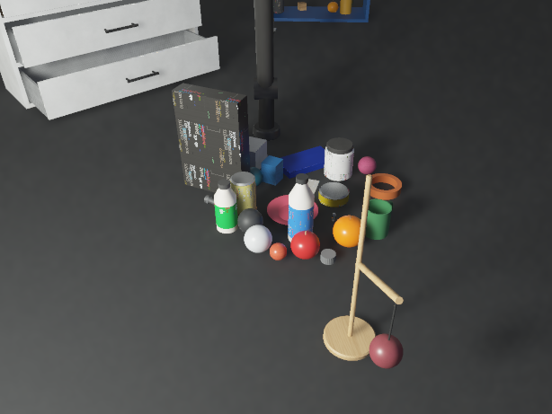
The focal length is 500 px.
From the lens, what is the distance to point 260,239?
121.1cm

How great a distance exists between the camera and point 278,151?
5.433 ft

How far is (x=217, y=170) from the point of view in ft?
4.630

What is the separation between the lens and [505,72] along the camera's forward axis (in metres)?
2.187

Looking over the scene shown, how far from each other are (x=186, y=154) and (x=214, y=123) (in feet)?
0.526

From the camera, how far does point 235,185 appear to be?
1.290 meters

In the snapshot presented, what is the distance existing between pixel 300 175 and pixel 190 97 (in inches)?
14.69

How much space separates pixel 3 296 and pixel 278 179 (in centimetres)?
77.9

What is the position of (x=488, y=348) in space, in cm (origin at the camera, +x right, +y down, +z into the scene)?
(43.1, 28.7, 102.0)

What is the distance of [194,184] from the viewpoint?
1.483 metres

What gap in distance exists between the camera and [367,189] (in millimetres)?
808

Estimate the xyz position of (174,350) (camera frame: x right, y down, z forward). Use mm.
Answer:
(-206, 292, 1020)

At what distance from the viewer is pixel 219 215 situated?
1.285 meters

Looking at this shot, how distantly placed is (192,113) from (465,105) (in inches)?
44.41

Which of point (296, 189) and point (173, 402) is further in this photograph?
point (296, 189)

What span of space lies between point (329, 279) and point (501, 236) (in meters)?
0.483

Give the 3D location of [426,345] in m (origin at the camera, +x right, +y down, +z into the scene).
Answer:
(0.307, 0.283, 1.028)

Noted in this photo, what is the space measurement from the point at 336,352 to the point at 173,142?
39.14 inches

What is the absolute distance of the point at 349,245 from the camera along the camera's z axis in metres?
1.240
